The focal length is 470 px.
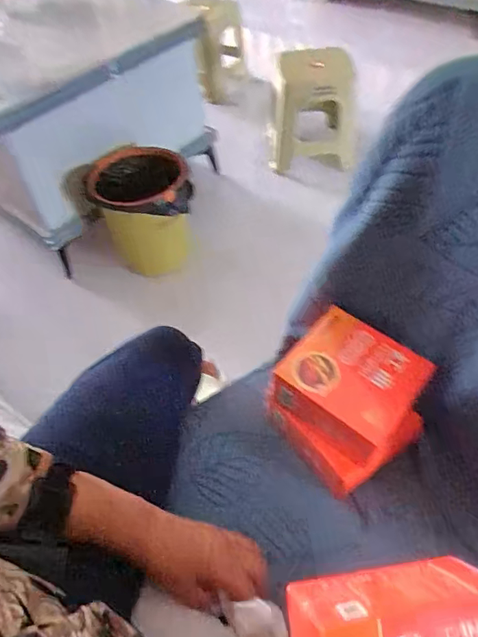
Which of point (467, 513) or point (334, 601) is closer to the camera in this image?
point (334, 601)

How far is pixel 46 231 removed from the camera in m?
1.372

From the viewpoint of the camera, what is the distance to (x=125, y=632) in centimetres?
36.0

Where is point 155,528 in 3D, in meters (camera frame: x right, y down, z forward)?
(-0.079, 0.199, 0.447)

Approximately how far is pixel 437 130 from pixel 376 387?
25.7 cm

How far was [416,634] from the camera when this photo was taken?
27.4cm

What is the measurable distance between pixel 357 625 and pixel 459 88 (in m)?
0.407

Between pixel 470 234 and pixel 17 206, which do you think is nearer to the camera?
pixel 470 234

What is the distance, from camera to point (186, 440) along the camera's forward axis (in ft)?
2.031

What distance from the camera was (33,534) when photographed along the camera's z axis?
0.403m

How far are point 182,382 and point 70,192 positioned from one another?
84.5 cm

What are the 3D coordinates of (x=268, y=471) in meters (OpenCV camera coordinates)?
(0.036, 0.187, 0.579)

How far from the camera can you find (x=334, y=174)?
172.8cm

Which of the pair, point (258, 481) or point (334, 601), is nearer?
point (334, 601)

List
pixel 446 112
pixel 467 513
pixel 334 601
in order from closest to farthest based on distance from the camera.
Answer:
1. pixel 334 601
2. pixel 446 112
3. pixel 467 513

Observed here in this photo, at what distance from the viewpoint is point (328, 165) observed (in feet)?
5.647

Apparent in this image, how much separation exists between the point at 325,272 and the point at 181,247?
0.884 m

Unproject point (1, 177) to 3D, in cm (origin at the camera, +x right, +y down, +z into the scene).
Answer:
(-64.7, -38.5, 128.4)

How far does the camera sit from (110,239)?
139.0cm

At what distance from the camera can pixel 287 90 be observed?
159.8 centimetres

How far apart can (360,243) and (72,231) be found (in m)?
1.057

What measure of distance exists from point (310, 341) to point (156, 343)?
222mm

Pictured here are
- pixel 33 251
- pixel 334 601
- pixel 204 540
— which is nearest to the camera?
pixel 334 601
